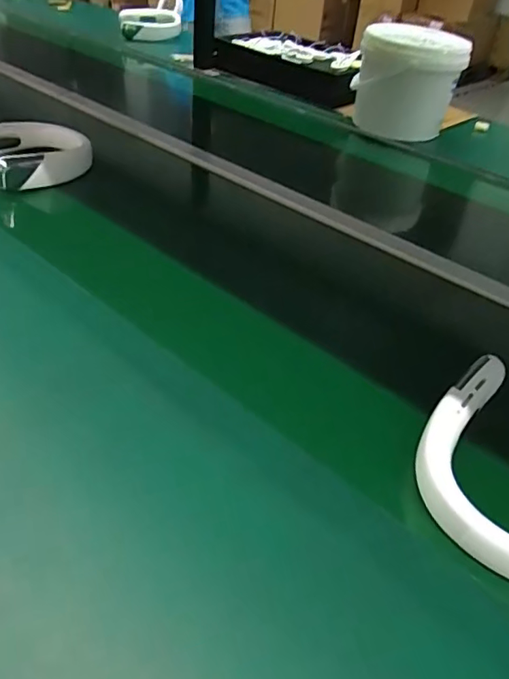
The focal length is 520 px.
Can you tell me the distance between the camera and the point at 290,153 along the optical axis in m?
1.419

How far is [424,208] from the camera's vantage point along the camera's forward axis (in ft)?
4.333

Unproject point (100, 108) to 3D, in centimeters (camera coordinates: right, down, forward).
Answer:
(-34.0, -51.0, 114.8)

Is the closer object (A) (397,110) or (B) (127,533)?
(B) (127,533)

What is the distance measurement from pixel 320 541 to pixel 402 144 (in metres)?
1.081

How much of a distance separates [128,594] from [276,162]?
1.286 m

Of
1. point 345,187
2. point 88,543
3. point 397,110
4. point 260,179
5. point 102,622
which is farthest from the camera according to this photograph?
point 345,187

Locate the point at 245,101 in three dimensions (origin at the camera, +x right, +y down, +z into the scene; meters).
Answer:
(-0.025, -0.657, 1.433)

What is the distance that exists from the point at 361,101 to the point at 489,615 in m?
1.139

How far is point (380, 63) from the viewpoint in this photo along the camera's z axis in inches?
45.35

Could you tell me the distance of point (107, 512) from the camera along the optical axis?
42.5cm

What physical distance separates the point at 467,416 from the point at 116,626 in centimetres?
33.6

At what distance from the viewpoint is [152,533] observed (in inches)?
16.16

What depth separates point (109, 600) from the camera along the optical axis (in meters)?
0.369

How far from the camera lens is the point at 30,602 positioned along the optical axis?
0.361 m

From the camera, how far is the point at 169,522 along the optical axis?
1.377 feet

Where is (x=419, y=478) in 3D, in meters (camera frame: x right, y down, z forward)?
(0.141, 0.119, 0.443)

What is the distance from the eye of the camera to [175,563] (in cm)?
39.2

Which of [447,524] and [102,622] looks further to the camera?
[447,524]

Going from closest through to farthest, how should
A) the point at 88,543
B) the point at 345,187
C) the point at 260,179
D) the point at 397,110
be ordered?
the point at 88,543 < the point at 260,179 < the point at 397,110 < the point at 345,187

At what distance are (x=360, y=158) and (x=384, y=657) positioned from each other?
1.138m

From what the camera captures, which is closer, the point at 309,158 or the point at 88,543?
the point at 88,543
